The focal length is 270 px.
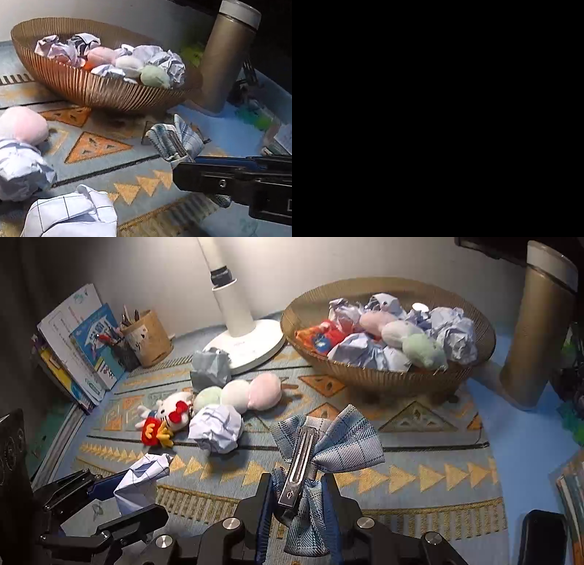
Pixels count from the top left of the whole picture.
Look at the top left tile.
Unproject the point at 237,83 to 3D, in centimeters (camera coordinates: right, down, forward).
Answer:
(21.6, -9.0, 61.2)

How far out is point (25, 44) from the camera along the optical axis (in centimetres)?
35.5

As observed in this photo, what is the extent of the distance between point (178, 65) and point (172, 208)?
0.199 meters

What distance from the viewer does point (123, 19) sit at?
1.781 feet

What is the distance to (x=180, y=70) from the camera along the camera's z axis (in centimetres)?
36.9

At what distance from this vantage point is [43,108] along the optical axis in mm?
305

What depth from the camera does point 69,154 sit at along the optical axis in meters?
0.253

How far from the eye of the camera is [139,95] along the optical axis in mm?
275

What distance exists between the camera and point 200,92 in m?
0.462

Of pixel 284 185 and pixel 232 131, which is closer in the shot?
pixel 284 185

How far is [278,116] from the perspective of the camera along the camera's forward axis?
614mm

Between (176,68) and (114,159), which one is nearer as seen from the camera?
(114,159)

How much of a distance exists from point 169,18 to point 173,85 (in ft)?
1.025

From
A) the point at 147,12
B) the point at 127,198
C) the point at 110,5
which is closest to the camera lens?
the point at 127,198

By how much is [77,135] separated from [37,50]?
0.160 m

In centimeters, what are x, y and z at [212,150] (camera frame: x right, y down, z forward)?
(9.3, 4.0, 36.7)
